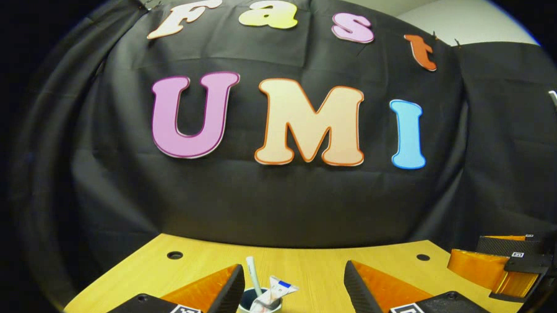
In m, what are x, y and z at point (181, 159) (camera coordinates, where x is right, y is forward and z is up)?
(-0.313, 0.582, -0.002)

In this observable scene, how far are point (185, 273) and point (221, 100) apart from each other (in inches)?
22.71

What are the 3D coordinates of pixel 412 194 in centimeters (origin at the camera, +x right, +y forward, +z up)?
(55.0, 66.5, -16.4)

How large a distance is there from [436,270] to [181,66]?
1210 millimetres

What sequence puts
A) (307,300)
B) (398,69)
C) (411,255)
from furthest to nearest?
(398,69) > (411,255) > (307,300)

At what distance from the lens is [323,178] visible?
629 millimetres

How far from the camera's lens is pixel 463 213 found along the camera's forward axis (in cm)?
60.3

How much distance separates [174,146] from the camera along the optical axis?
57.4 cm

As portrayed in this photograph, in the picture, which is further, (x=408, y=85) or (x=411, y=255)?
(x=408, y=85)

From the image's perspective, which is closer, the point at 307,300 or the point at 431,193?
the point at 307,300

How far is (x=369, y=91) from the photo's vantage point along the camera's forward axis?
2.110 feet

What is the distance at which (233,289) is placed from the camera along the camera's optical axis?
0.098 m

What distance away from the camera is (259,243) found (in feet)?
2.084

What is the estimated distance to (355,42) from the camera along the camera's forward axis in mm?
638

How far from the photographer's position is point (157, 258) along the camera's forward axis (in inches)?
17.37

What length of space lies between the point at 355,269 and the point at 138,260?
61.3 cm

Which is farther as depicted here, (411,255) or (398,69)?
(398,69)

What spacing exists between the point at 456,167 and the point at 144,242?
140.3cm

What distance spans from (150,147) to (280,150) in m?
0.442

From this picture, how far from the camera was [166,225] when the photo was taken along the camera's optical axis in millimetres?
600

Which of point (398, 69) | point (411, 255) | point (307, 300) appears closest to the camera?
point (307, 300)

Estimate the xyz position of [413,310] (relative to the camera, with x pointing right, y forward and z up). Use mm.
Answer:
(59, 46, -77)

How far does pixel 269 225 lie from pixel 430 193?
71.5 centimetres
